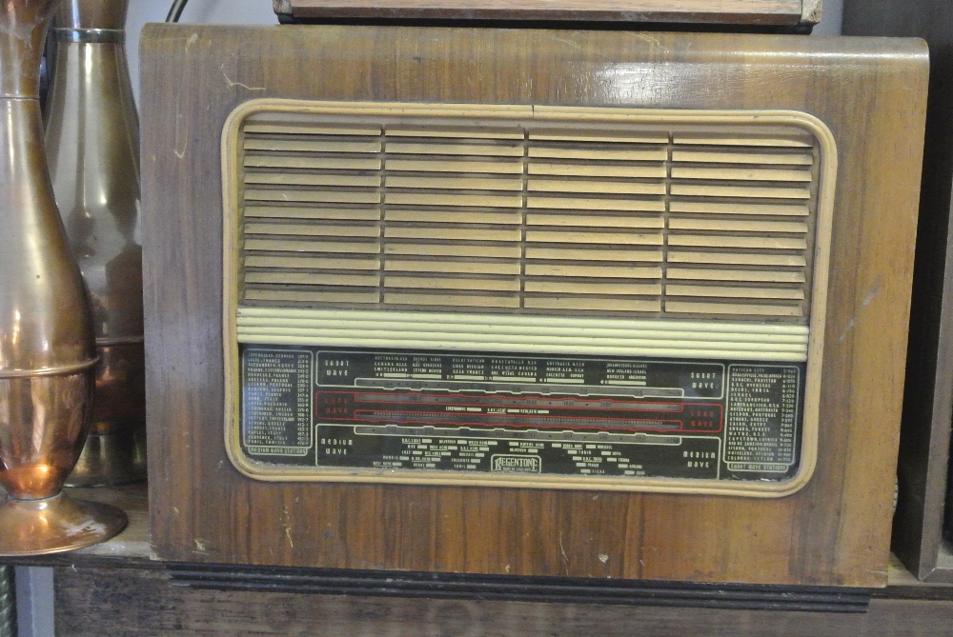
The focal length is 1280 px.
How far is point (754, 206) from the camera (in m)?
0.88
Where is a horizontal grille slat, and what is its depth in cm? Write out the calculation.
Position in the image: (528, 217)
Endpoints: (242, 208), (814, 222)
Size in the image = √((814 − 242)² + (222 − 208)²) = 572 px
Physical size ≈ 39.5 cm
Depth = focal length × physical size / size in the image = 1280 × 39.5 / 572 = 88.4 cm
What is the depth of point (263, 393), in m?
0.90
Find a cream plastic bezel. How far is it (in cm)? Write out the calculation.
Position in the image: (531, 113)
Endpoints: (226, 294), (826, 294)
Size in the image = 826 − 226 = 600 px
Physical size ≈ 41.3 cm
Depth = focal length × physical size / size in the image = 1280 × 41.3 / 600 = 88.1 cm
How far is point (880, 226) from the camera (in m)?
0.87
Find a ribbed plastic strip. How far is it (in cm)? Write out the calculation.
Position in the image: (522, 331)
Endpoints: (236, 317), (803, 341)
Size in the image = √((803 − 236)² + (341 − 317)²) = 568 px
Physical size ≈ 39.4 cm
Depth = focal length × physical size / size in the image = 1280 × 39.4 / 568 = 88.8 cm
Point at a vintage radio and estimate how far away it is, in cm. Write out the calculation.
Position in the image: (531, 300)
Endpoints: (148, 294), (902, 306)
Size in the image = √((902 − 148)² + (306 − 294)²) = 754 px
Physical size ≈ 52.3 cm
Depth = focal length × physical size / size in the image = 1280 × 52.3 / 754 = 88.8 cm
